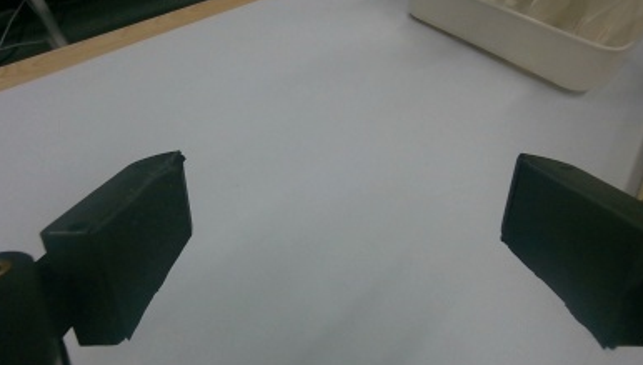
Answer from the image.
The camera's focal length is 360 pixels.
closer to camera: pixel (367, 4) or pixel (620, 332)?
pixel (620, 332)
Pixel (548, 90) is how far from pixel (367, 4)?
22.8 centimeters
Depth reading at pixel (264, 205)?
24.3 centimeters
Which is nearer to the camera, would you say: pixel (105, 169) or pixel (259, 315)?
pixel (259, 315)
Give me the depth of pixel (548, 90).
34.5 centimeters
I need the actual distance from pixel (620, 332) to pixel (259, 315), not the on-screen one.
16.5 centimeters
